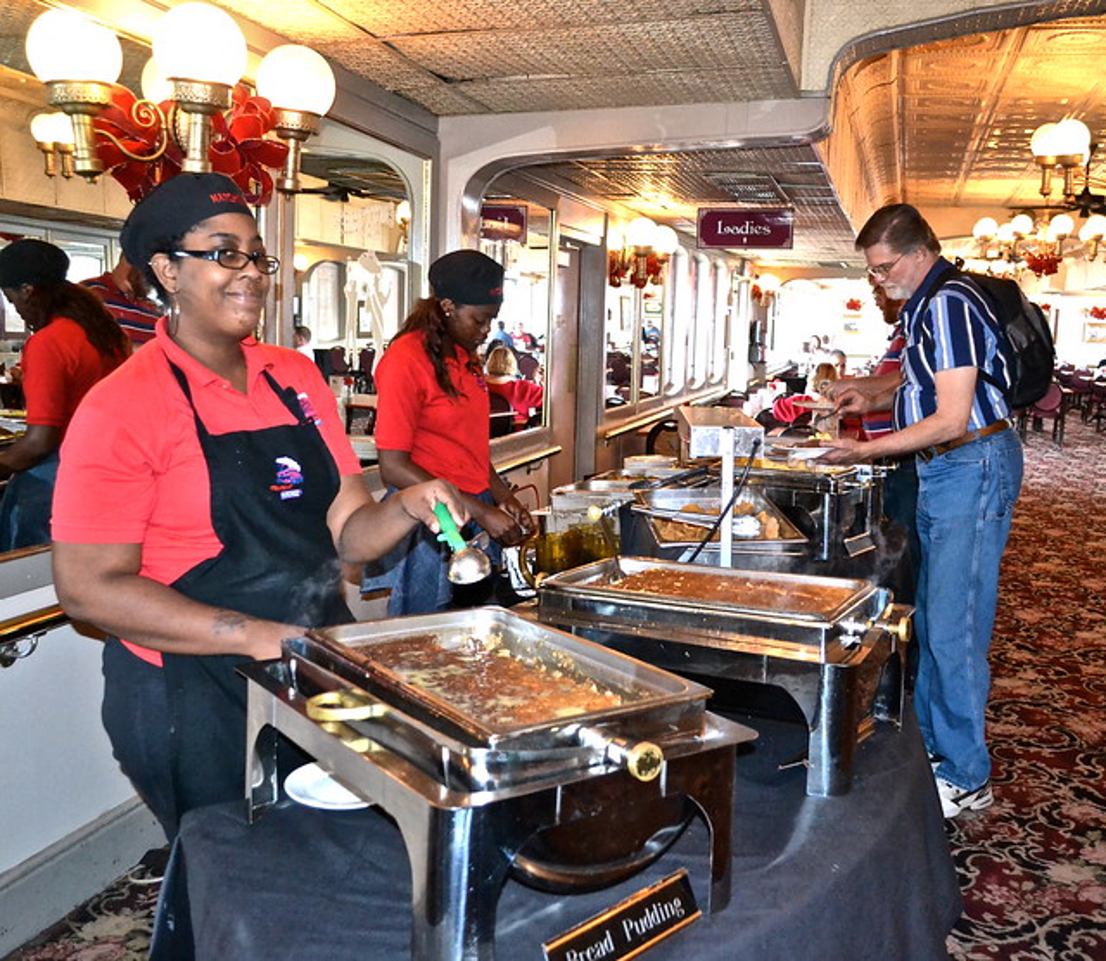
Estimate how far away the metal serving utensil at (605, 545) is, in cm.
254.5
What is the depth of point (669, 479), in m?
3.54
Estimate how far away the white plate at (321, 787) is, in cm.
140.0
